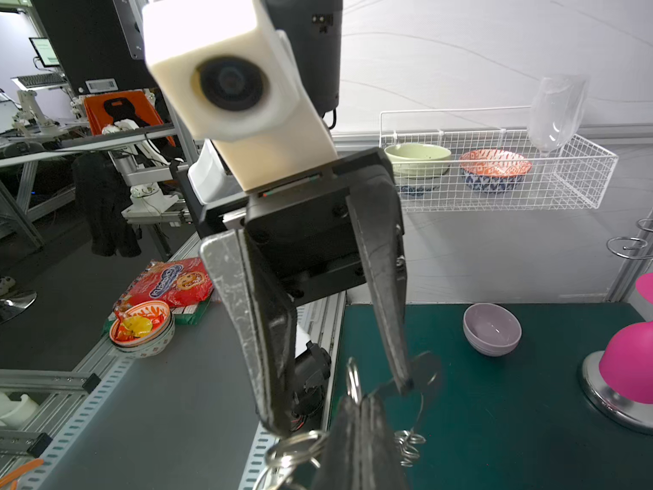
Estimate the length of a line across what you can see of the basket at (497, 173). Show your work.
Real size ~ 19.9 cm
Edge pixels: (498, 108), (500, 209)
Apparent size = sqrt((500 - 498)**2 + (209 - 108)**2) = 101 px
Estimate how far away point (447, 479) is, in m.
0.47
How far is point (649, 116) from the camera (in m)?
0.57
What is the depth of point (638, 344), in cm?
42.6
